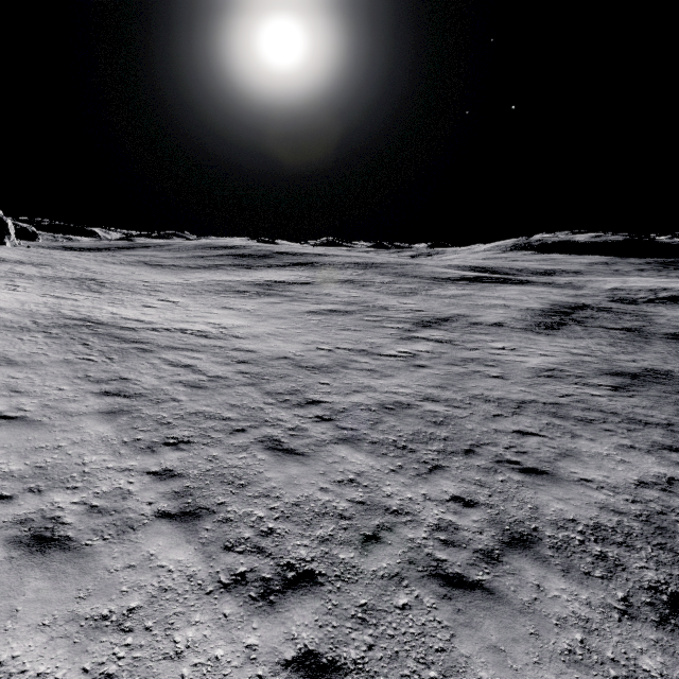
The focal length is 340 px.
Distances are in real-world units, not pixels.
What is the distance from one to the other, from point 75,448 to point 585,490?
1088 centimetres

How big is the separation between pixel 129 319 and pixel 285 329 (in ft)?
26.4

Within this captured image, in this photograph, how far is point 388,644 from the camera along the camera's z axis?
4254 millimetres

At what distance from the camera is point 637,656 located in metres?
4.48

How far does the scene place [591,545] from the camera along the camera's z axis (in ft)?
20.2

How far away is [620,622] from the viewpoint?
489cm

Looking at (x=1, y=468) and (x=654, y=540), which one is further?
(x=654, y=540)

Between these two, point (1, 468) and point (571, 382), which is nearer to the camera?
point (1, 468)

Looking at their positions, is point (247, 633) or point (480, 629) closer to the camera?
point (247, 633)

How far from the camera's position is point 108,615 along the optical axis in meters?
4.04

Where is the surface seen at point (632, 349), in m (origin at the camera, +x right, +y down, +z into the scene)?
(17.32, 0.60, 20.05)

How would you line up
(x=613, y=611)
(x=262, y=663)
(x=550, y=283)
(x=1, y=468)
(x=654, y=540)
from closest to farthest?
(x=262, y=663) → (x=613, y=611) → (x=1, y=468) → (x=654, y=540) → (x=550, y=283)

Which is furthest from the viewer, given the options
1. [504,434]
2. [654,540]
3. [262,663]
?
[504,434]

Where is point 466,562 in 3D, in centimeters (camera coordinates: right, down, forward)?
(207, 365, 555)

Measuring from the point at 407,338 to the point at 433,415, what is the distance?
30.7 ft

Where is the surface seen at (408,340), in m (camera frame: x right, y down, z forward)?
(3.93, 0.03, 19.19)

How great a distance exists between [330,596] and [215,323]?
1671 cm

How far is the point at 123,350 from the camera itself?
1266 centimetres

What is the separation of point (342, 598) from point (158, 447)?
484 centimetres

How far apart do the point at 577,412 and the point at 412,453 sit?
7.07 metres

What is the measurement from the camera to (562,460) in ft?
28.5

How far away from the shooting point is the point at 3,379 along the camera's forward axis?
8930mm

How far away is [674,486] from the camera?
8.06 m
